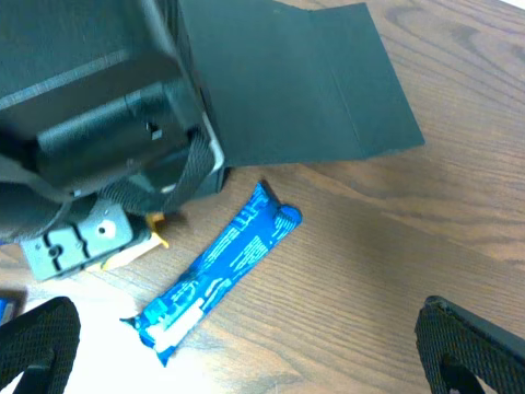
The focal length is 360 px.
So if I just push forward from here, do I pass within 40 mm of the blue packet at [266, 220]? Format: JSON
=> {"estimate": false}
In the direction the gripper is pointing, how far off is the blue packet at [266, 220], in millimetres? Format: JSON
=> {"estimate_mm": 212}
